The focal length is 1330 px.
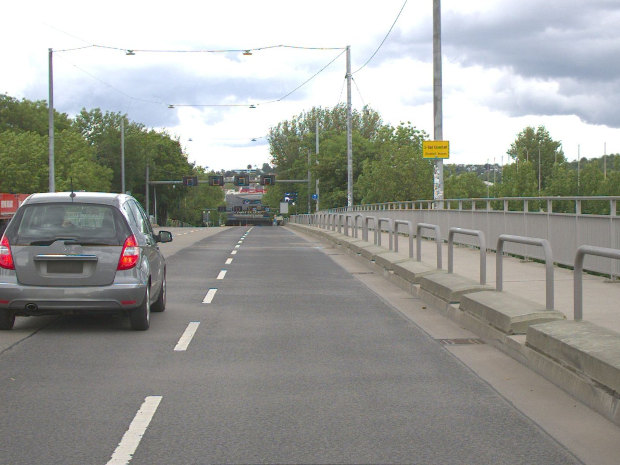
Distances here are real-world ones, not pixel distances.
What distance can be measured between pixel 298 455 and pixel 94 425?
1.79 meters

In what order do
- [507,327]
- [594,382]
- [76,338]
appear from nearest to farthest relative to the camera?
1. [594,382]
2. [507,327]
3. [76,338]

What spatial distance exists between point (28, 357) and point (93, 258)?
148cm

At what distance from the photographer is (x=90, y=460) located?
25.9 ft

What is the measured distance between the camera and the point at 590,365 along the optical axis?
10.3 m

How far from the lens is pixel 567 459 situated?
8.13 metres

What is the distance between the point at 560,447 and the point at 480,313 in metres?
7.02

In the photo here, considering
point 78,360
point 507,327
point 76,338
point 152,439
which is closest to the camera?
point 152,439

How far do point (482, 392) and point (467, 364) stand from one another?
6.18ft

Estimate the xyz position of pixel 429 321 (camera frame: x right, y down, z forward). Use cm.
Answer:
(154, 115, 1716)

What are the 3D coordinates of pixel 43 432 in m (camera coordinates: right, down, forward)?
(-1.77, 1.32, 8.83)

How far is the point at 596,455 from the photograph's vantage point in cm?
824

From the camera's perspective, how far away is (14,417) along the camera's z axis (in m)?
9.36

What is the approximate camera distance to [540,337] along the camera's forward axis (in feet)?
40.9

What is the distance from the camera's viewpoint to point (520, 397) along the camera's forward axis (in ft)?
34.8

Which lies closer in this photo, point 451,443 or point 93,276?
point 451,443

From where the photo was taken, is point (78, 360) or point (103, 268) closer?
point (78, 360)

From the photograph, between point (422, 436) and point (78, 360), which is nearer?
point (422, 436)

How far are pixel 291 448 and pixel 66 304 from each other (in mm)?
5967

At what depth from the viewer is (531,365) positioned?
40.0 ft

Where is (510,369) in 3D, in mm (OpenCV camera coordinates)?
(1848, 1250, 12216)

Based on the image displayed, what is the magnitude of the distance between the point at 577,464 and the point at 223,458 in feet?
7.00

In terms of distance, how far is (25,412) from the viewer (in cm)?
965
